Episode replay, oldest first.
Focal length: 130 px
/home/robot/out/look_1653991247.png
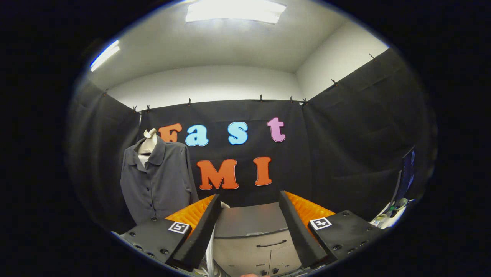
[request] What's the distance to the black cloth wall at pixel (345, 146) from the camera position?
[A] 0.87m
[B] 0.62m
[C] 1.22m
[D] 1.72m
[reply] [A]
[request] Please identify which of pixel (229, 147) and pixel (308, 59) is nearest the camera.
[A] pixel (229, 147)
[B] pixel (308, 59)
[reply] [A]
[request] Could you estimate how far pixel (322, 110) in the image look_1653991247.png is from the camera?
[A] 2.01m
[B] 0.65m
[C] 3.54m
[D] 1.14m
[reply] [D]
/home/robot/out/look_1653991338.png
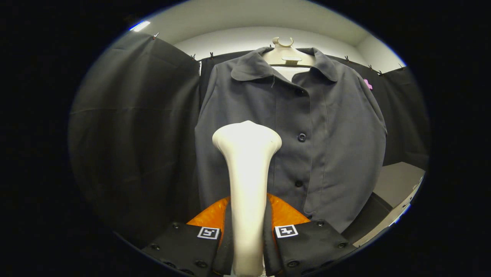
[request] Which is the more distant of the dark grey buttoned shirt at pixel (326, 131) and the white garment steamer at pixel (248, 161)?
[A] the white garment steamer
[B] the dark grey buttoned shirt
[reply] [B]
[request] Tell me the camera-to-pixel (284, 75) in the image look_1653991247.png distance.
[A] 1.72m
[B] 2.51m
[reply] [B]
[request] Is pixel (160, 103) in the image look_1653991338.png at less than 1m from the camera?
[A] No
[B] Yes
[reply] [B]
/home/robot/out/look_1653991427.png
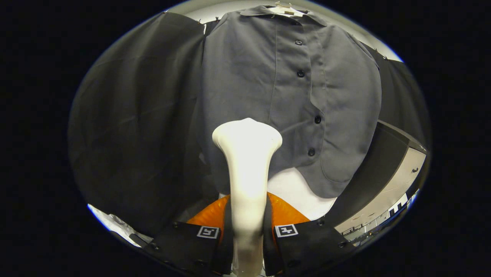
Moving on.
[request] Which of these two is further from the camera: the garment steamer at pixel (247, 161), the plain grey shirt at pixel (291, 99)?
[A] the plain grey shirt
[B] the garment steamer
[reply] [A]
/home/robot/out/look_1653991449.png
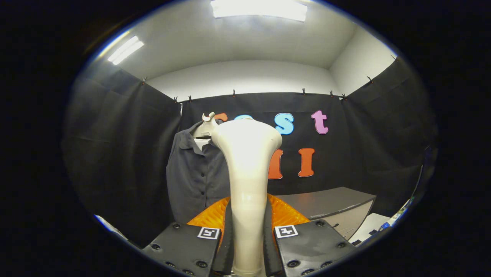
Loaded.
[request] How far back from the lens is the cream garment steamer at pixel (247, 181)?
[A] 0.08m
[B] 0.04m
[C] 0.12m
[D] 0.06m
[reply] [C]
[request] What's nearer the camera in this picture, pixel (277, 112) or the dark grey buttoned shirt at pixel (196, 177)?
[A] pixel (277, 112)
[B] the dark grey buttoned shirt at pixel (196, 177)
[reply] [B]
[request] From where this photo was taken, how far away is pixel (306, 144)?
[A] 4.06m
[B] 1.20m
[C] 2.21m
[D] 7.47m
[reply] [B]
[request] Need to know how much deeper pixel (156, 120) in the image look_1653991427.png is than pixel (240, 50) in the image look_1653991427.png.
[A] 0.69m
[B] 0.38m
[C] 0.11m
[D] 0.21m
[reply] [B]
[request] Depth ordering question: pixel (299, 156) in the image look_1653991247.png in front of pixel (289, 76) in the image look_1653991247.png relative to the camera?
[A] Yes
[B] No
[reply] [A]
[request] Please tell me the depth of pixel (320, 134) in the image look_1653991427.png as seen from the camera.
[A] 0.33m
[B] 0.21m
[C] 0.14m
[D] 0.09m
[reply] [B]
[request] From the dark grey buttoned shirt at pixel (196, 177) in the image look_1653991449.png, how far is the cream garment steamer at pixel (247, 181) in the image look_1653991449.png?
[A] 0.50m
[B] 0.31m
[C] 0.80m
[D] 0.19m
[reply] [A]
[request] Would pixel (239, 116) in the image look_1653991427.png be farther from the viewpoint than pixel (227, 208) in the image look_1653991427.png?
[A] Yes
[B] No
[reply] [A]
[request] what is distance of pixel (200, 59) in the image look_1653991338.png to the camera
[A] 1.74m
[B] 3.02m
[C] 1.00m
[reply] [C]
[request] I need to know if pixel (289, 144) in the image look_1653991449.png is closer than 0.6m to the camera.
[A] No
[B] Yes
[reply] [A]
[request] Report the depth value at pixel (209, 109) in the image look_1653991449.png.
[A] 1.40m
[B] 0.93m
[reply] [A]
